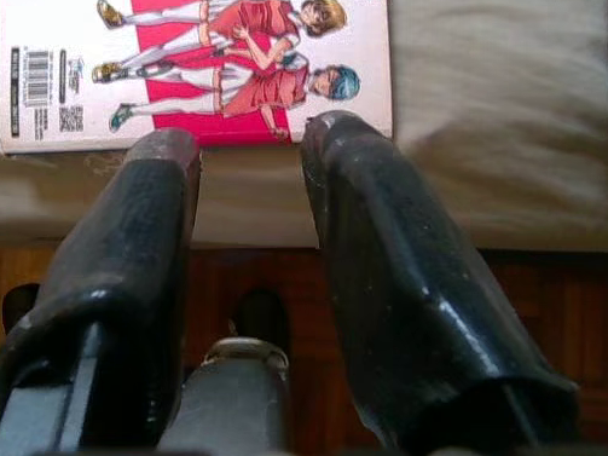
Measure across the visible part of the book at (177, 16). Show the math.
Physical size ≈ 21.6 cm
Endpoints: (1, 22), (386, 10)
Size in the image = √((386 − 1)² + (22 − 10)²) = 385 px
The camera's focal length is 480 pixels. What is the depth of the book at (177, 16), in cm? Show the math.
Distance from the camera = focal length × physical size / size in the image = 480 × 21.6 / 385 = 26.9 cm
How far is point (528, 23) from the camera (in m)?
0.245
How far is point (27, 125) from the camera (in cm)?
27.0
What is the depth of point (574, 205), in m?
0.263
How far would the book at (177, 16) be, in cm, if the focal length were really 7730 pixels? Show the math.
Distance from the camera = focal length × physical size / size in the image = 7730 × 21.6 / 385 = 433.7 cm
